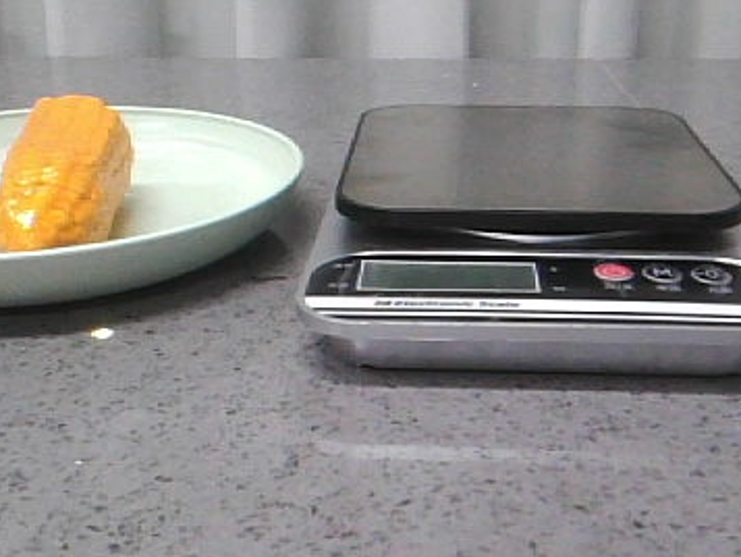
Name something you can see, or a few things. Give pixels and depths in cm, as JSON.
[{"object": "silver black kitchen scale", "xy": [540, 240], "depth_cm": 33.1}]
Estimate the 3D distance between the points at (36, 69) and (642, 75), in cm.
49.6
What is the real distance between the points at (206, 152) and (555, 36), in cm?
43.2
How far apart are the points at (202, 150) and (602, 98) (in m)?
0.396
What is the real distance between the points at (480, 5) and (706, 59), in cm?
18.9
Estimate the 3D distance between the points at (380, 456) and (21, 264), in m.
0.122
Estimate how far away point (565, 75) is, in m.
0.818
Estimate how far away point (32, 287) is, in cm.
31.1
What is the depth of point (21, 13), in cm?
83.4
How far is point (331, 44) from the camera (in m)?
0.832
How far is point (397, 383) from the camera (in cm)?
29.4
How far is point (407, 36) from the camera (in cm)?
76.4
